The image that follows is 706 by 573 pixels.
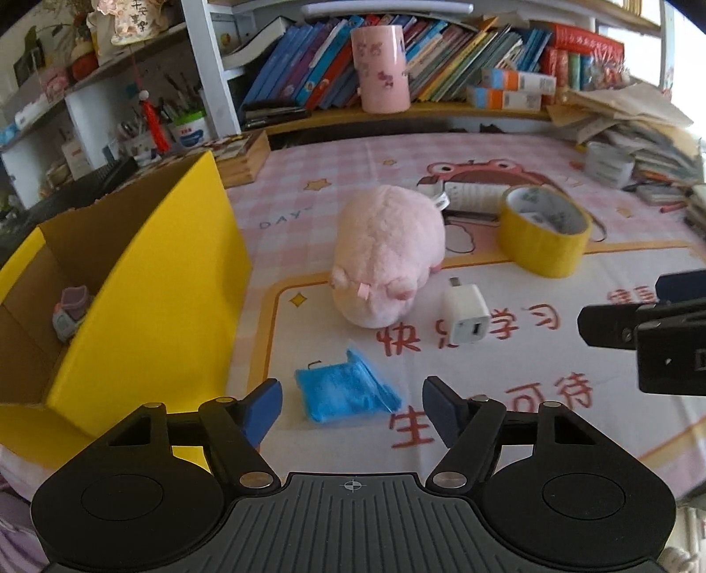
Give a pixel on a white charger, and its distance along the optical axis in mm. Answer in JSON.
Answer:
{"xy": [466, 313], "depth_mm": 192}

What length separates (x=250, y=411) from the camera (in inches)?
4.05

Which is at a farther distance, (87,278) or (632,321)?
(87,278)

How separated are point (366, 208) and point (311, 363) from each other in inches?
4.19

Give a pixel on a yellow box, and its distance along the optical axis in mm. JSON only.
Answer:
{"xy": [146, 309], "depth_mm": 130}

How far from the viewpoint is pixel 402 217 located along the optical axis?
0.198 metres

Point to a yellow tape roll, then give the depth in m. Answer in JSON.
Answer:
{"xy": [545, 232], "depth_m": 0.218}

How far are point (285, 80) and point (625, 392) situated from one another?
2.207 feet

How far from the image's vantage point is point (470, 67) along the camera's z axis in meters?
0.480

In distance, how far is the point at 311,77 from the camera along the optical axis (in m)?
0.506

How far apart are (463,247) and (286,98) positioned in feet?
1.582

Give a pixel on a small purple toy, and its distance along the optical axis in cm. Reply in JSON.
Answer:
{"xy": [71, 311], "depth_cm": 23.4}

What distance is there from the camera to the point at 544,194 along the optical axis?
26.6 cm

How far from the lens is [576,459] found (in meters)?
0.057

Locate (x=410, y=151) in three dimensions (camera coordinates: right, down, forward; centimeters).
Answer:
(8.2, -22.6, 44.9)

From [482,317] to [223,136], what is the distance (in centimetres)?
54.3

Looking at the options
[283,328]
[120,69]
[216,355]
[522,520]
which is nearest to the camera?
[522,520]

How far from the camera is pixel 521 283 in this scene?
0.780 feet

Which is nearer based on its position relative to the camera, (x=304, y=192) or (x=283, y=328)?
(x=283, y=328)

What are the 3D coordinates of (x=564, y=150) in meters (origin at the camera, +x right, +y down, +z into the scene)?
(0.358, -0.263, 0.437)

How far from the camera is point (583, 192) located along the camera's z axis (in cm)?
33.4

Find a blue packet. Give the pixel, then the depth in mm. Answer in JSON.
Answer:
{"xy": [347, 390], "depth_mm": 172}

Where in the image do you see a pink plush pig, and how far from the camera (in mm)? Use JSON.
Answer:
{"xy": [388, 254], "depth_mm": 187}
